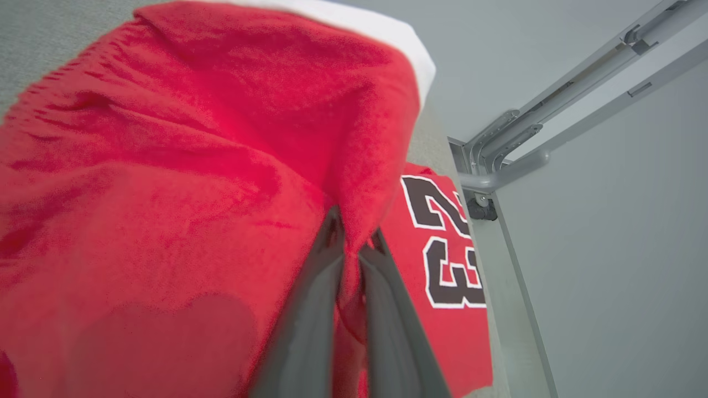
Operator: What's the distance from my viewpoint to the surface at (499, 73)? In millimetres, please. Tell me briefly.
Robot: From the lens, the surface at (499, 73) is about 646 mm away.
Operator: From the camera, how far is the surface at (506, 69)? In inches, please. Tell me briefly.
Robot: Along the camera's viewing axis, the surface at (506, 69) is 25.1 in out.
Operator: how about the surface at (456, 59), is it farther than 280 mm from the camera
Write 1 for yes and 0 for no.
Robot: 1
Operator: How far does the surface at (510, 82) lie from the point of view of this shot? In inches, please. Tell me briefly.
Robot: The range from the camera to the surface at (510, 82) is 26.5 in.
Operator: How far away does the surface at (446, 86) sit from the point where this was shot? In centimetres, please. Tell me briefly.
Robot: The camera is separated from the surface at (446, 86) by 66.7 cm.
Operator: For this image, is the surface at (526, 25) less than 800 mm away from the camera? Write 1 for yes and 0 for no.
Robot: 1
